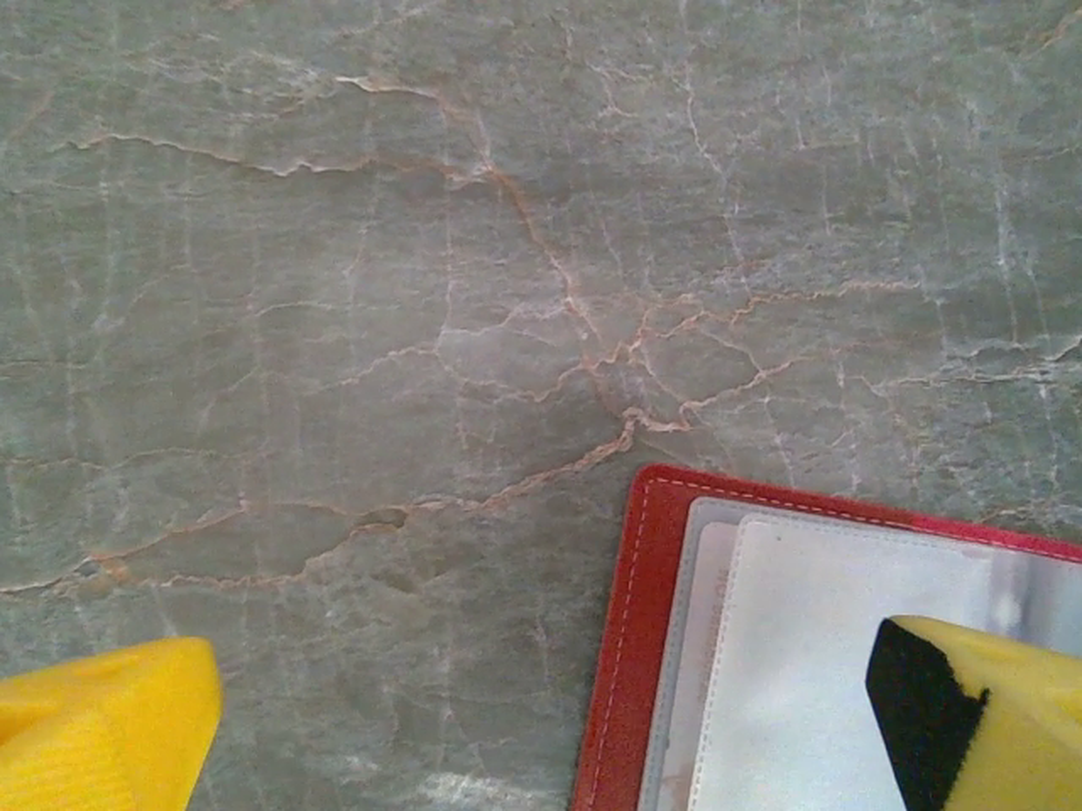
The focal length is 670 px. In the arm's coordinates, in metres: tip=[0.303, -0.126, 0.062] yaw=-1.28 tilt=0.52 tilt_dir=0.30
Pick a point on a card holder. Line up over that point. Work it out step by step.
Card holder: pixel (629, 676)
Spot straight below the gripper: (545, 582)
Offset right in the image ~ 0.018 m
Offset up in the image ~ -0.020 m
Image right, in the arm's axes = (cos(yaw), sin(yaw)) = (cos(-1.28), sin(-1.28)) = (0.287, -0.958)
Image up, in the arm's axes = (-sin(yaw), cos(yaw)) = (0.958, 0.287)
Move = offset right * image right + offset up * image up = 0.018 * (0.287, -0.958) + (-0.020) * (0.958, 0.287) = (-0.014, -0.023) m
Goal = tip + move = (0.303, -0.126) + (-0.014, -0.023) = (0.289, -0.149) m
Length of the move = sqrt((-0.014)**2 + (-0.023)**2) = 0.027 m
Lined up before moving (within 0.02 m)? 0.027 >= 0.02, so no
